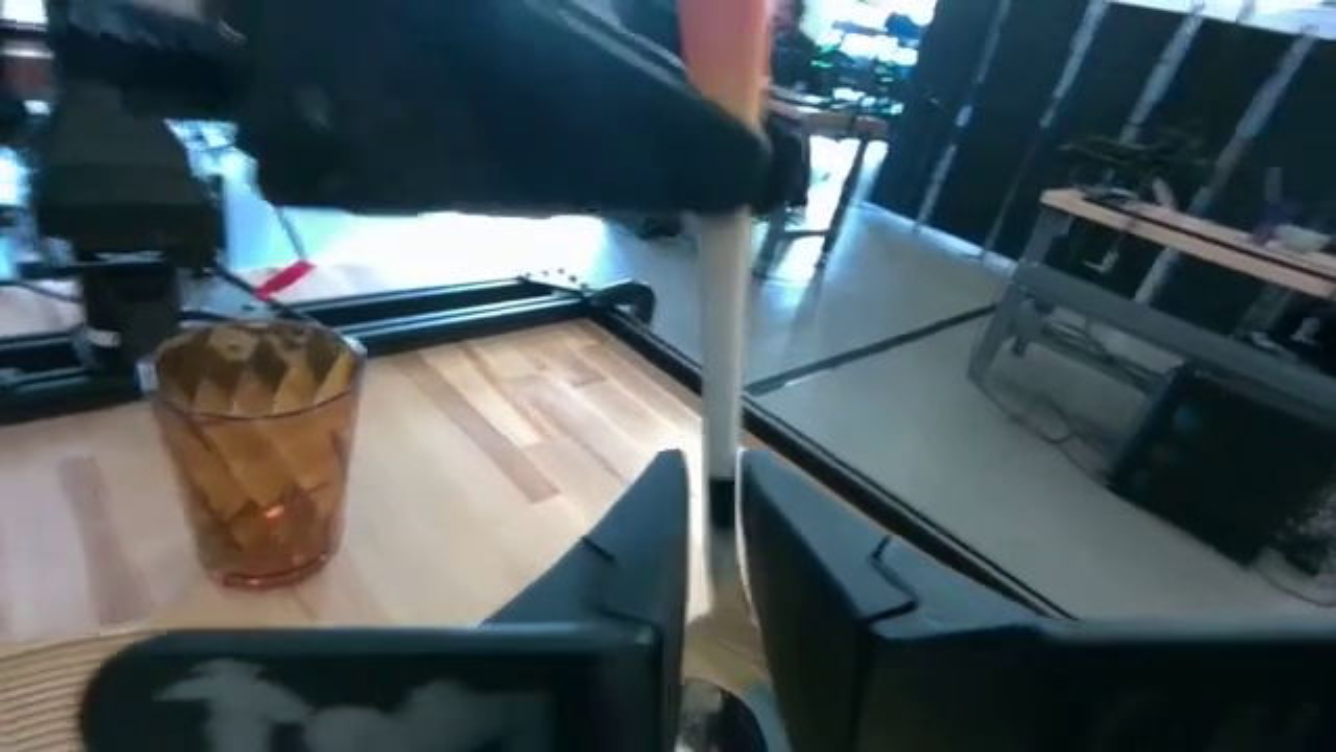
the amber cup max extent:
5 inches
